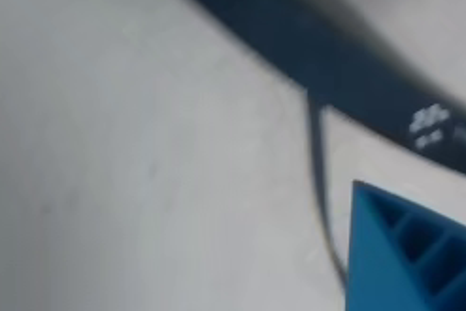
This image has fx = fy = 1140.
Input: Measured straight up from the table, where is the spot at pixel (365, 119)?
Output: About 0.018 m
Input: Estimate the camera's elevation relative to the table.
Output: About 0.343 m
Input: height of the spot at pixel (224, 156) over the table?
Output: About 0.000 m
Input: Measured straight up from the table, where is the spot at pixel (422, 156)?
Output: About 0.017 m
